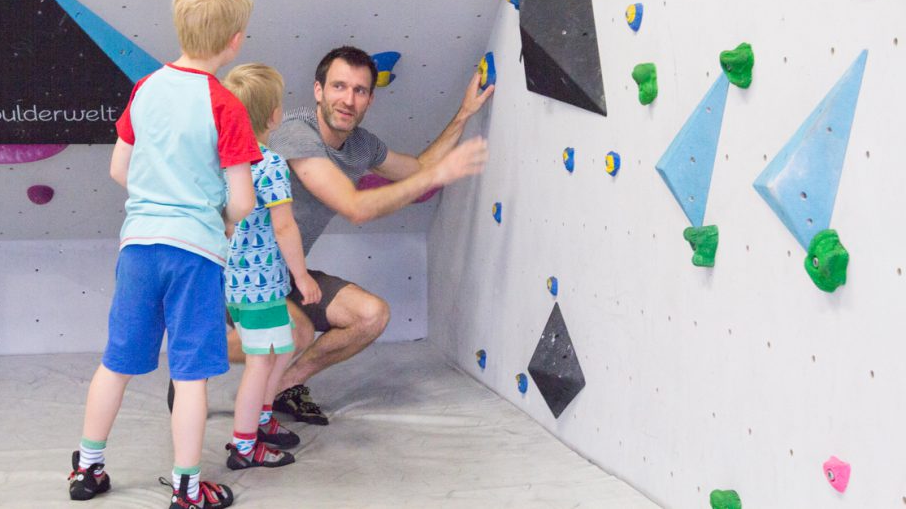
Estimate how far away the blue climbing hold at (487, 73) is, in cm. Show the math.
Endpoints: (485, 52), (488, 87)
Real size ≈ 9.5 cm
Size in pixels = sqrt((488 - 485)^2 + (87 - 52)^2) = 35 px
Focal length ≈ 1010 px
Distance from the camera = focal length * real size / size in pixels = 1010 * 9.5 / 35 = 274.1 cm
